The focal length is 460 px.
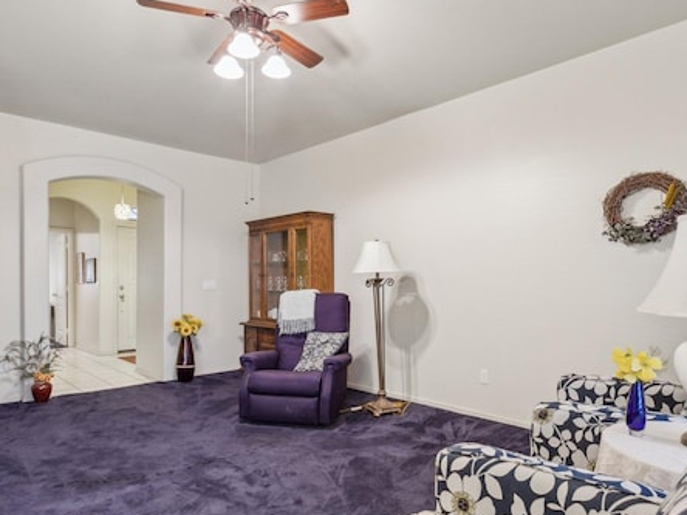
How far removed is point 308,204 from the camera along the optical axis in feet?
17.4

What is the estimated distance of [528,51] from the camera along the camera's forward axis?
3131mm

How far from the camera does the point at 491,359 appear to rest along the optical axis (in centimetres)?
357

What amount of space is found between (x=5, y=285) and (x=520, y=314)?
4.53 meters

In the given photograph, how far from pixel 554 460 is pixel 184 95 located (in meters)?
3.69

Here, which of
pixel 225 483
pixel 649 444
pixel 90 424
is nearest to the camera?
pixel 649 444

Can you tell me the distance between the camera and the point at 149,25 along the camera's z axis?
2.87 m

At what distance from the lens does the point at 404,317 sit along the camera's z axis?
4236 mm

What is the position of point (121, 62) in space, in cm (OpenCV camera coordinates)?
(-154, -135, 335)

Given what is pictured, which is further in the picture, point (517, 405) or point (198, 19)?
point (517, 405)

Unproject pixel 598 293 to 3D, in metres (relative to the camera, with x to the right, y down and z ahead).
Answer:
(1.72, 0.25, 3.04)

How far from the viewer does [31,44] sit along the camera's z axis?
3.12 m

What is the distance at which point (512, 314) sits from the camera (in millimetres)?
3463

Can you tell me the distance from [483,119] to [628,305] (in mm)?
1787

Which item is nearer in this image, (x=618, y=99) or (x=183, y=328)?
(x=618, y=99)

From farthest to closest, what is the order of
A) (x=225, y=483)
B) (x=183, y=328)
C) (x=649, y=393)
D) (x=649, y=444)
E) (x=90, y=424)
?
(x=183, y=328), (x=90, y=424), (x=225, y=483), (x=649, y=393), (x=649, y=444)

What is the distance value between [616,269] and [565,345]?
24.4 inches

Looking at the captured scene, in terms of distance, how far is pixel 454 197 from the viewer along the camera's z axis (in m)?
3.90

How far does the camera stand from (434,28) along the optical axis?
112 inches

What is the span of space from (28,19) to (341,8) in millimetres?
1954

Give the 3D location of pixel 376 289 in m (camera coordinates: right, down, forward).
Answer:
(0.30, 0.30, 4.06)

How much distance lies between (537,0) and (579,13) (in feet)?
1.02
